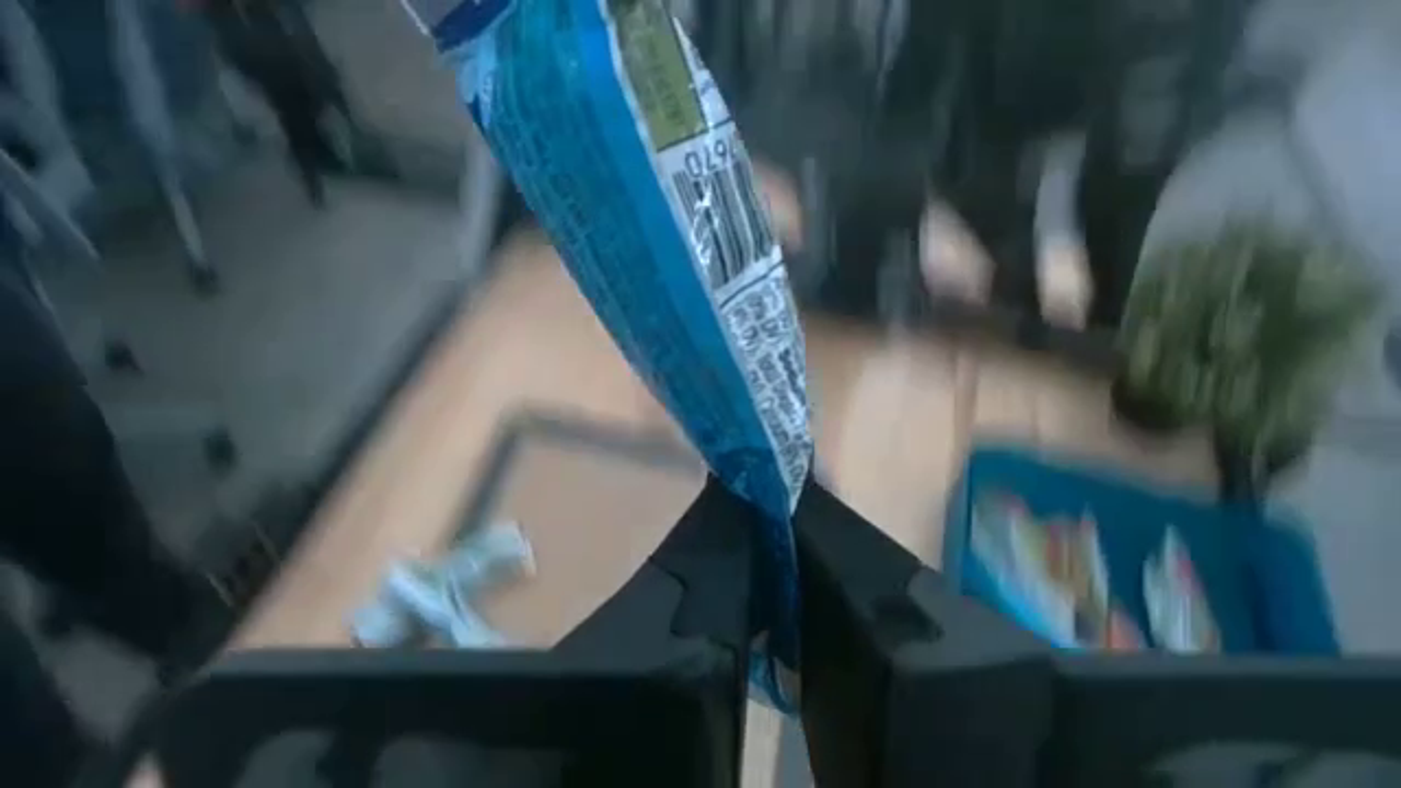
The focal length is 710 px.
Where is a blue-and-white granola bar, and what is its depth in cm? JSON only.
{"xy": [660, 200], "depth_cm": 7.5}
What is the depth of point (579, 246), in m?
0.081
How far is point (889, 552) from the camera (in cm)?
7.5
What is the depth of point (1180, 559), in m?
0.534
